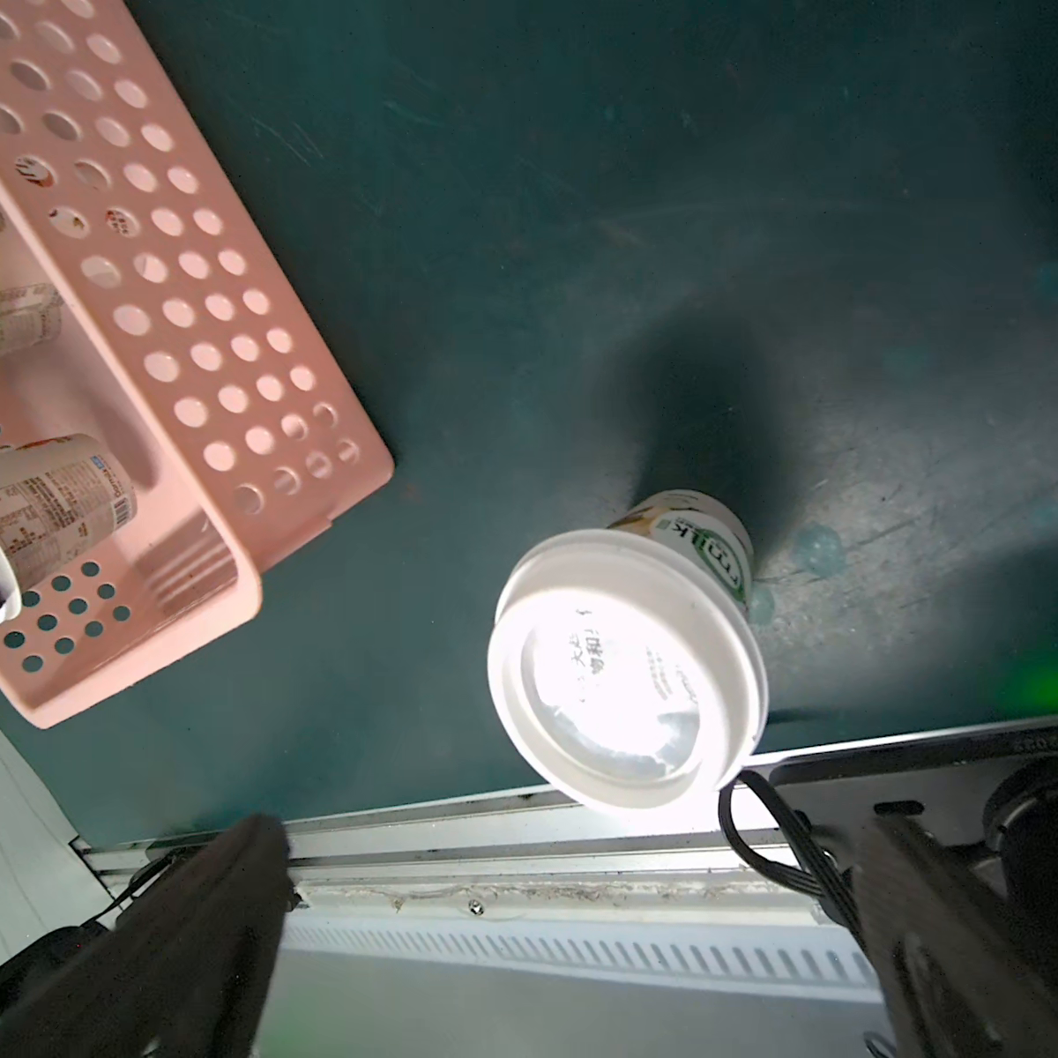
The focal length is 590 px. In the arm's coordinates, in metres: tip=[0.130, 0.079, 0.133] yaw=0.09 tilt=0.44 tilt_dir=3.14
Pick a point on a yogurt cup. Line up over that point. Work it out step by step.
Yogurt cup: at (622, 663)
Going straight down, the gripper lands at: (654, 672)
Offset right in the picture ≈ -0.007 m
Offset up in the picture ≈ 0.000 m
Picture right, in the arm's axes = (cos(yaw), sin(yaw)) = (cos(0.09), sin(0.09)) = (0.996, 0.090)
Picture up, in the arm's axes = (-sin(yaw), cos(yaw)) = (-0.090, 0.996)
Move = offset right × picture right + offset up × picture up = -0.007 × (0.996, 0.090) + 0.000 × (-0.090, 0.996) = (-0.007, -0.001) m
Goal = tip + move = (0.130, 0.079) + (-0.007, -0.001) = (0.123, 0.078) m
Length of the move = √((-0.007)² + (-0.001)²) = 0.007 m
Lined up to begin with (within 0.02 m)? 0.007 < 0.02, so yes
